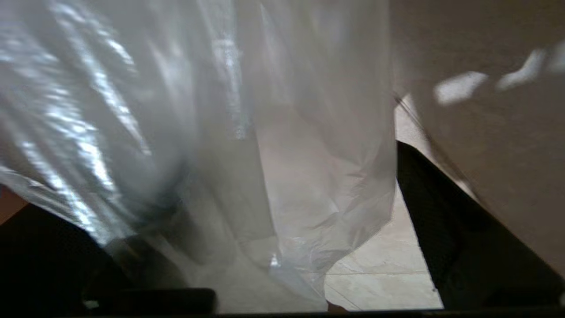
Question: From where this photo was taken, how far away is the surface at column 501, row 100? Tell me briefly.
Answer: Approximately 16.1 centimetres.

Question: Looking at this photo, what's the depth of the surface at column 529, row 63? Tell me briefly.
Answer: Roughly 14.4 centimetres from the viewpoint.

Question: please estimate depth for the surface at column 459, row 93
Tell me briefly.
Answer: 16.8 centimetres, roughly.

